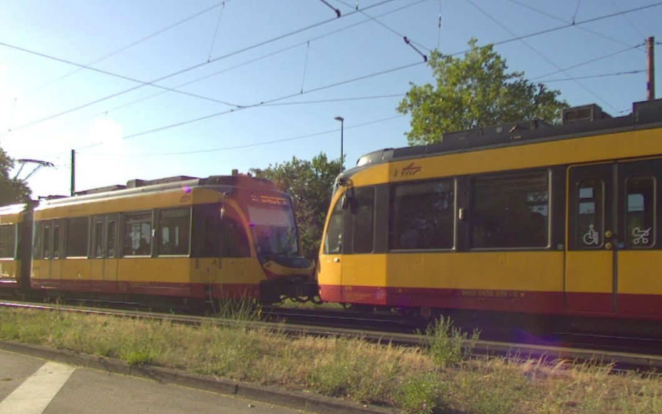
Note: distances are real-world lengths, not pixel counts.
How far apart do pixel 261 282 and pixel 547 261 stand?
7.01 metres

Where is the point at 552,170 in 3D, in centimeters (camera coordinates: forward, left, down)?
(1055, -368, -57)

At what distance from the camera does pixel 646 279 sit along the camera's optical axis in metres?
9.39

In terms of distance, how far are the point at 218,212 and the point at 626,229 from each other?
9.68 m

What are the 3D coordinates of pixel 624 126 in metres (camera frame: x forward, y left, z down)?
(9.98, -4.58, -1.20)

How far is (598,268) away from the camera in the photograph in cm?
983

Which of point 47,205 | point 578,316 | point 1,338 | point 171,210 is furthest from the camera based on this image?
point 47,205

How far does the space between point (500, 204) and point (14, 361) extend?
32.3ft

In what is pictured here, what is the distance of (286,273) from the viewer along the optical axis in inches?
589

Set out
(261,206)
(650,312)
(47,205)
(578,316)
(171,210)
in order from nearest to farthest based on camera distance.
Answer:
(650,312) → (578,316) → (261,206) → (171,210) → (47,205)

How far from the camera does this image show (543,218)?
1283 centimetres

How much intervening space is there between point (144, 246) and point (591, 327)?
12377 millimetres

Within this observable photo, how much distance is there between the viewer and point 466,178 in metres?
11.5

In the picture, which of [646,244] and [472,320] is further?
[472,320]

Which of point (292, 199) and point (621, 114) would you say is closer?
point (621, 114)

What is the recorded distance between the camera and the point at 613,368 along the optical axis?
8.66m

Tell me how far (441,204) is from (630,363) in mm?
4226

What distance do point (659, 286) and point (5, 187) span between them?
7868cm

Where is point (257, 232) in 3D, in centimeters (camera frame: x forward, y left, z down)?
(1693, 199, 70)

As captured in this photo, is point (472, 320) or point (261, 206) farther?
point (261, 206)

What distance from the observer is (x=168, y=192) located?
1756cm

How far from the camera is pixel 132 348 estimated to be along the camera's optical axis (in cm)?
888

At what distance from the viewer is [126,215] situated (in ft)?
61.0
